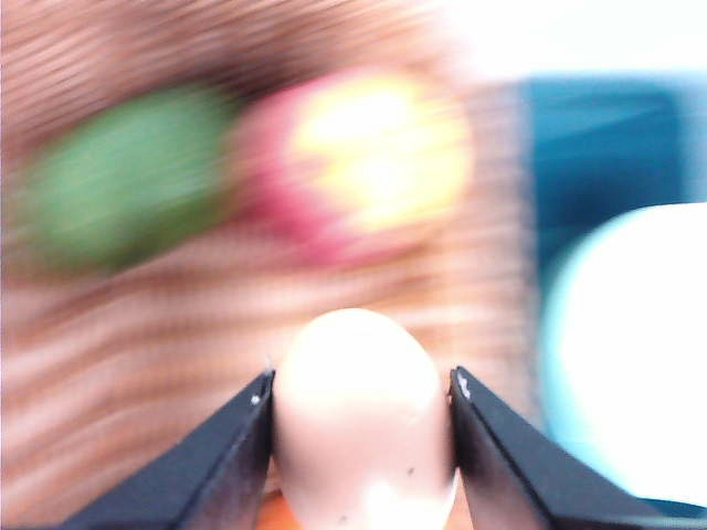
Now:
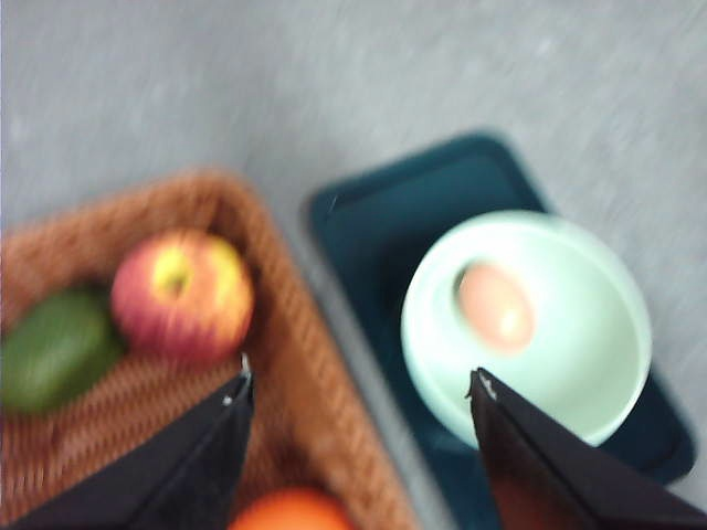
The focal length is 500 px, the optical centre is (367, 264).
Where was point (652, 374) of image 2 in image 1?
out of view
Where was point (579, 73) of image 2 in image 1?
out of view
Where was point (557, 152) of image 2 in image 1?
out of view
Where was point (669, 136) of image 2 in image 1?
out of view
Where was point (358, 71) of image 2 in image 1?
out of view
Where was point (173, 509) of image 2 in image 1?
on the gripper
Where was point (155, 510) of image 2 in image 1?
on the gripper
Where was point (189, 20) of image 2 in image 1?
out of view
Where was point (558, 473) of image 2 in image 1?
on the gripper
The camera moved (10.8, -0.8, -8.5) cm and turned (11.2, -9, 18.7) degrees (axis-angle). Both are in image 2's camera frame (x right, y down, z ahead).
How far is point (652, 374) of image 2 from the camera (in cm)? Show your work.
In image 1: out of view, so can't triangulate
Depth ≈ 33.7 cm
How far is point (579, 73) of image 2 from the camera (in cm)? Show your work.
In image 1: out of view, so can't triangulate
Depth ≈ 41.4 cm
